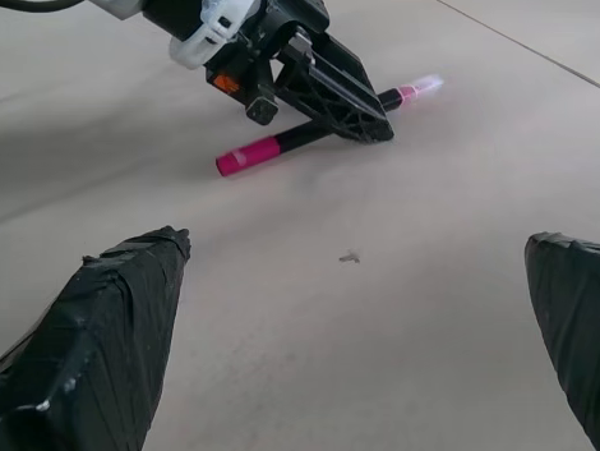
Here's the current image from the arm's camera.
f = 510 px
how far between the pen at (271, 148) and the surface at (388, 113) about 0.076 m
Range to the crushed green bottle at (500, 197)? not in the image
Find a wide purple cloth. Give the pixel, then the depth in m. wide purple cloth not visible
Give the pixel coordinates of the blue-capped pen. no blue-capped pen in view
